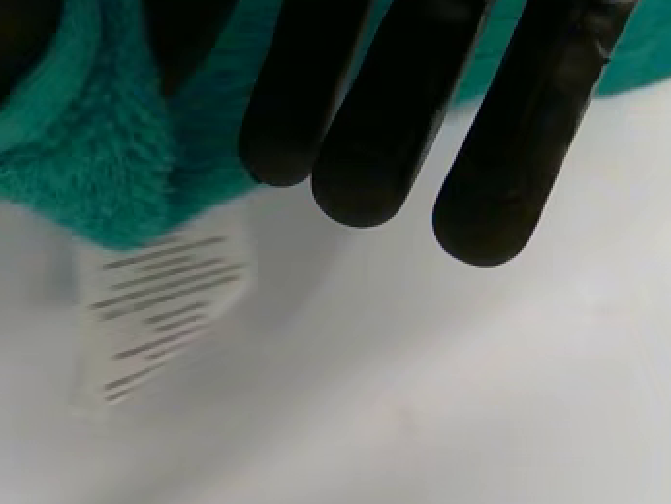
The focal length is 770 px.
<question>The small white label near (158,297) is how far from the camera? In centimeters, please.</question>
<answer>17.5 cm</answer>
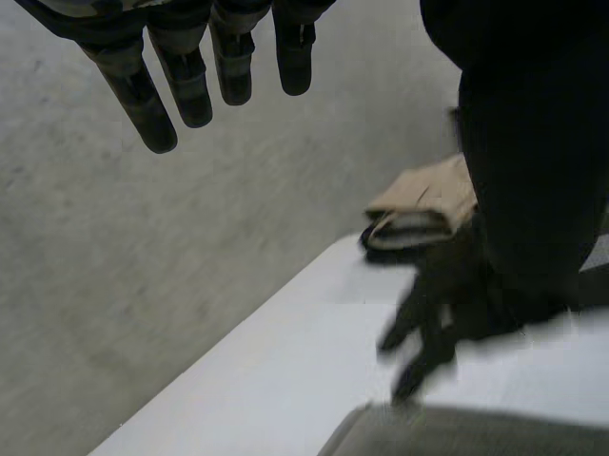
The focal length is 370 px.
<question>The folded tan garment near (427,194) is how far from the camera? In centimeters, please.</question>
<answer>59.2 cm</answer>
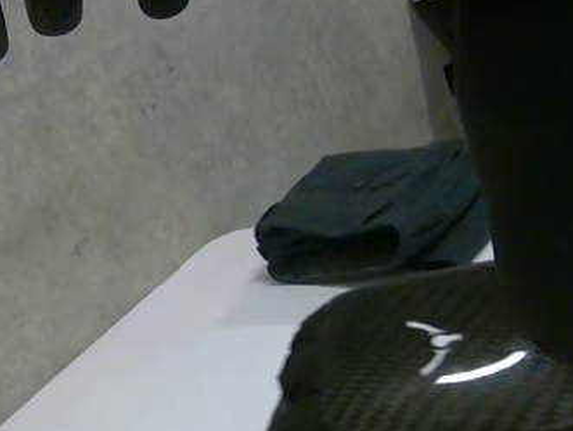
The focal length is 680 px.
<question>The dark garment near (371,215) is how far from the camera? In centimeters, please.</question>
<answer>62.3 cm</answer>
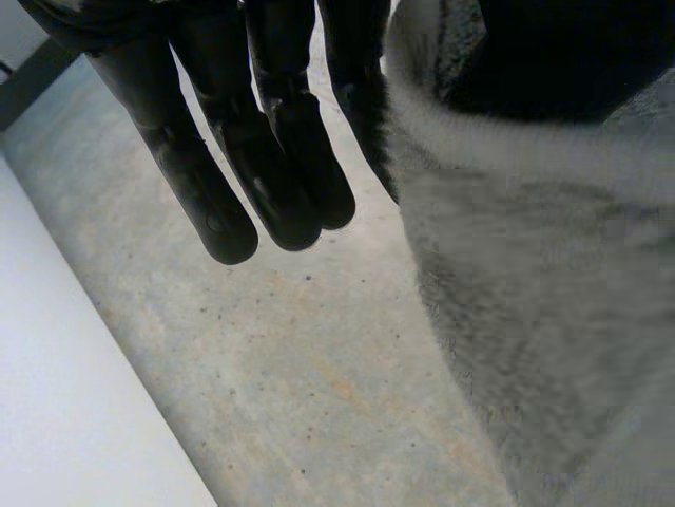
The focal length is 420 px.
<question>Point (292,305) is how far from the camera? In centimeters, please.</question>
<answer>60.9 cm</answer>
